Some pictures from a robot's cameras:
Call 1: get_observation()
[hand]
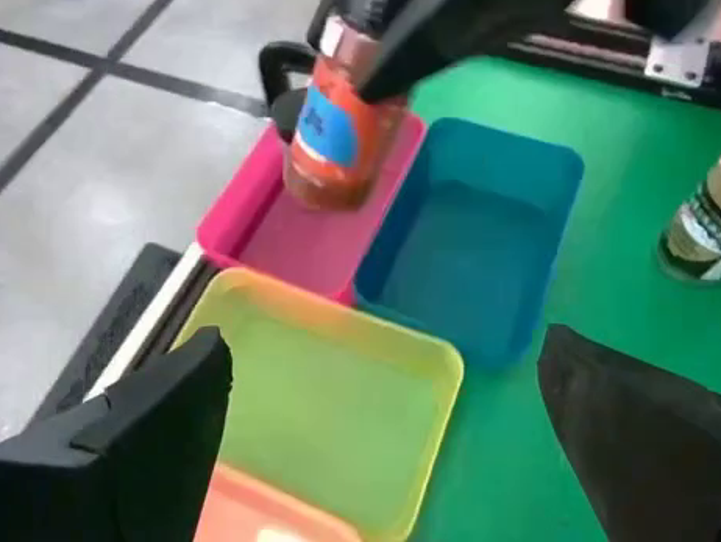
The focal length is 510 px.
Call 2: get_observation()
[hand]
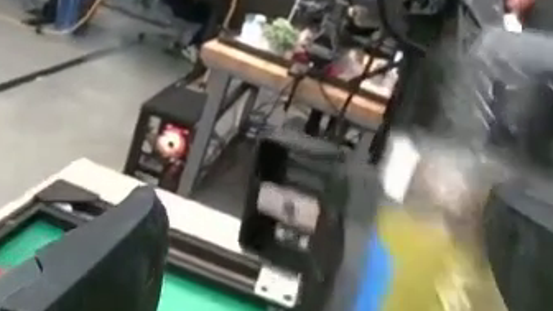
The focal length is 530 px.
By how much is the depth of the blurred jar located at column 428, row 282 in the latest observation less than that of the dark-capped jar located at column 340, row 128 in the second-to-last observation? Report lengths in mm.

111 mm

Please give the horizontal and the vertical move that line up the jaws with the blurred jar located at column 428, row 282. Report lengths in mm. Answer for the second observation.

20 mm right, 9 mm down

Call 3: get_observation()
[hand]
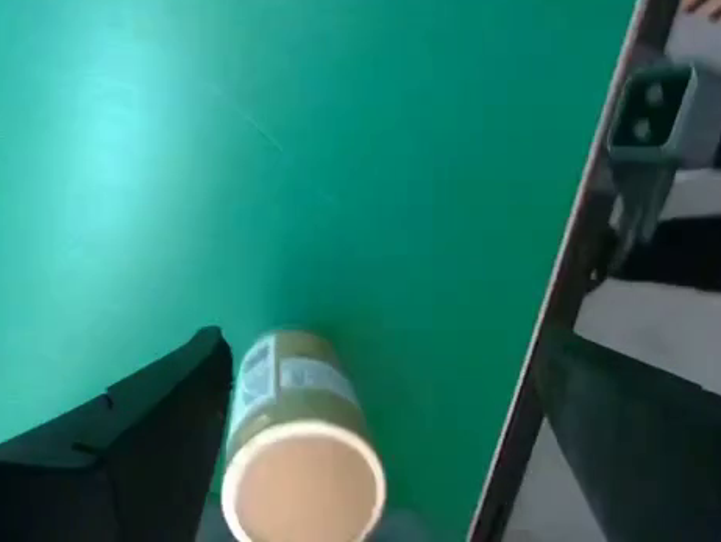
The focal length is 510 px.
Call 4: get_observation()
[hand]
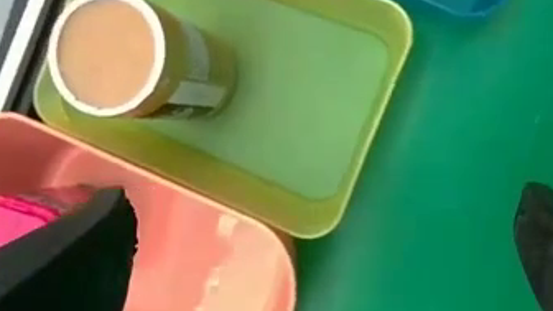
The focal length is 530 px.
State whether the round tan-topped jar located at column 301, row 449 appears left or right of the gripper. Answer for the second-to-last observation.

Left

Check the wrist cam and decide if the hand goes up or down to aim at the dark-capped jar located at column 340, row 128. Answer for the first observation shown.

Up

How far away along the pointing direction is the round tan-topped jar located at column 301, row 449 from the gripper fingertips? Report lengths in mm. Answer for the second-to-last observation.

45 mm

